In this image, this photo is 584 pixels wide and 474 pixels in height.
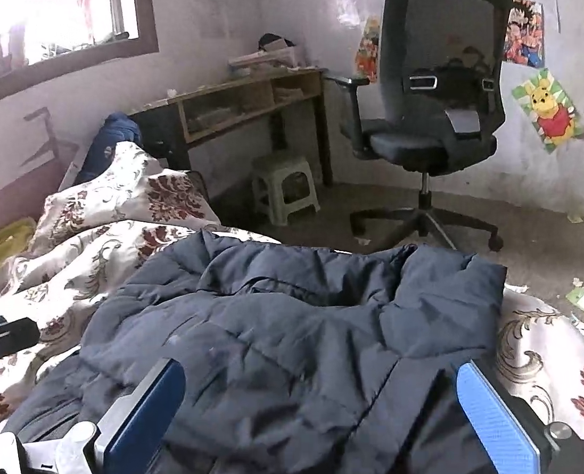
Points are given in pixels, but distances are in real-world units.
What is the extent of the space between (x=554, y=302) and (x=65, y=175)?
1.707m

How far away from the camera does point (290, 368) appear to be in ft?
0.849

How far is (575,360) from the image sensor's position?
0.743ft

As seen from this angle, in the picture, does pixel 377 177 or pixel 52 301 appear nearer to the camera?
pixel 52 301

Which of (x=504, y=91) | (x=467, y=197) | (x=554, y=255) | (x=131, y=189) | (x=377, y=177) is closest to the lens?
(x=131, y=189)

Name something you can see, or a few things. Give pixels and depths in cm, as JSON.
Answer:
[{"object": "jacket", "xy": [300, 350], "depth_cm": 27.2}]

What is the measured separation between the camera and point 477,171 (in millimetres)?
1552

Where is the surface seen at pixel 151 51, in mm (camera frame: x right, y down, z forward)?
(-599, -787, 1124)

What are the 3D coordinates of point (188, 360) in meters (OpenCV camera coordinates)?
(-0.091, 0.104, 0.259)

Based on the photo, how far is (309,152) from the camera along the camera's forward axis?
1.983 metres

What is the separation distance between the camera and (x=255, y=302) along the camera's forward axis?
0.315 meters

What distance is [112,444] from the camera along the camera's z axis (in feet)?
0.201

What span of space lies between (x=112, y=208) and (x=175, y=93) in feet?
2.636

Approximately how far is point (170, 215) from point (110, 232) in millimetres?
144

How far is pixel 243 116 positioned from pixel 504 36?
3.118 feet

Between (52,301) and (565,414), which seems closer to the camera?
(565,414)

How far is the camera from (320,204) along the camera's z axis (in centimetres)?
177.4

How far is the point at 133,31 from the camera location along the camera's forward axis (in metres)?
1.037
